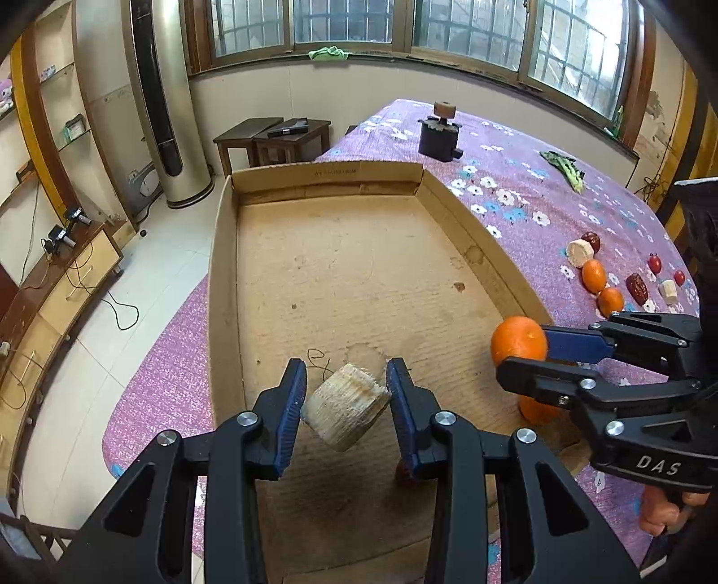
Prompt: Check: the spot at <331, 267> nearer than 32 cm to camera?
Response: Yep

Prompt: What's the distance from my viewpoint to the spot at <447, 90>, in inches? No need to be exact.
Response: 39 in

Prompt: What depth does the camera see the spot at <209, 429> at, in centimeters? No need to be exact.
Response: 13 cm

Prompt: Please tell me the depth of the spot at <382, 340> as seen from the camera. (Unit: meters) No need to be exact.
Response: 0.17 m

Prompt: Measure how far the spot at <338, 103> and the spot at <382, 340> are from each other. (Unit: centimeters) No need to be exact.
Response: 148 cm

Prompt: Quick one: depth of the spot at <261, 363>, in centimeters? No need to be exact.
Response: 16 cm

